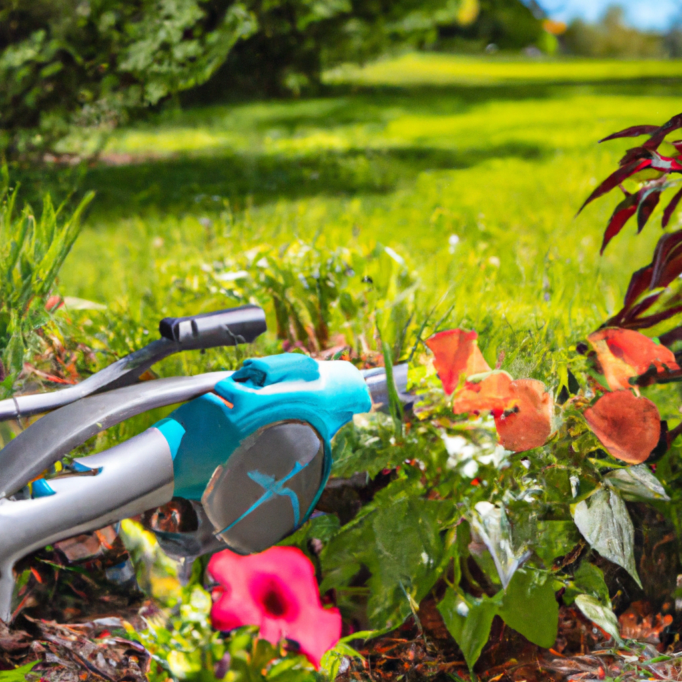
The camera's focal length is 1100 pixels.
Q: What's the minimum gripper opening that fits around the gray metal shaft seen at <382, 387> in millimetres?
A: Approx. 31mm
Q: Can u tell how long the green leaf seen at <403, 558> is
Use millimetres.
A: Approx. 94mm
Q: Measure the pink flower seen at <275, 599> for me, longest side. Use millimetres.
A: Approx. 105mm
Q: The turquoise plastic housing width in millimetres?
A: Approx. 113mm
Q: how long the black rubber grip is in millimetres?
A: Approx. 77mm
